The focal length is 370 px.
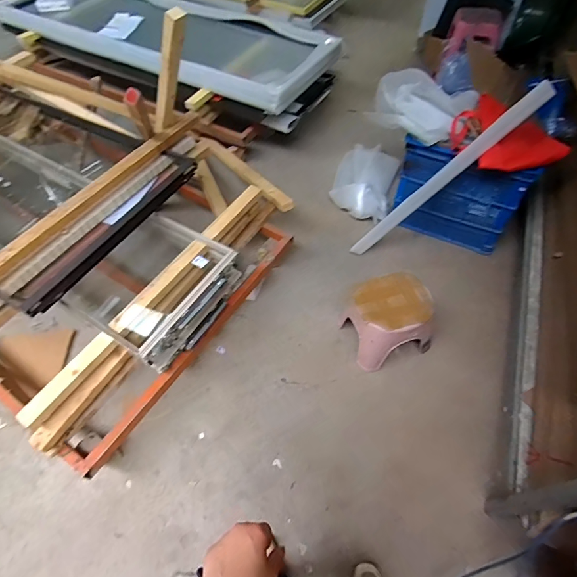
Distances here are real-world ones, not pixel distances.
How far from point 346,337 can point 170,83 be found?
120.2 cm

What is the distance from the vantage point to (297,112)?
2128 millimetres

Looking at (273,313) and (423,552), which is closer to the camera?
(423,552)

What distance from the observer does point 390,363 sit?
163.6cm

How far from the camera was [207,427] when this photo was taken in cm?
142.0

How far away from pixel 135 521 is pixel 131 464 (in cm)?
18.7

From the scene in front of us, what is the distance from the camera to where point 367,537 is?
1.23 meters

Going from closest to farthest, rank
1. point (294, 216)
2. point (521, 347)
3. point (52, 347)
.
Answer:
1. point (521, 347)
2. point (52, 347)
3. point (294, 216)

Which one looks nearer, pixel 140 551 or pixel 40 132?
pixel 140 551

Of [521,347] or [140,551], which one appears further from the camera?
[521,347]

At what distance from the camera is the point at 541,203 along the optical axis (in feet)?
5.68

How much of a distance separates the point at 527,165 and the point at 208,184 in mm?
1357

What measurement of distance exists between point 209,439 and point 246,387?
9.78 inches

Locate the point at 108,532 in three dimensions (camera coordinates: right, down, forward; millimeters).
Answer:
(-608, 826, 1256)

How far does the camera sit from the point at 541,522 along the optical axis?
1005mm

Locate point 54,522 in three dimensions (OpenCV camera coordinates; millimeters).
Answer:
(-807, 807, 1278)

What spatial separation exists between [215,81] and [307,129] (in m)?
0.67

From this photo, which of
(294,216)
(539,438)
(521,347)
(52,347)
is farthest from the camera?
(294,216)

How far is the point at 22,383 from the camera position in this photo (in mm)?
1562

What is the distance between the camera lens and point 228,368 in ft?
5.13

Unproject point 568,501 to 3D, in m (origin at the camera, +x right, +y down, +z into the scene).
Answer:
(0.693, 0.529, 0.920)

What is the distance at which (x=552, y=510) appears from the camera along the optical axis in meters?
0.96

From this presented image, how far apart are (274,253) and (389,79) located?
0.85 meters
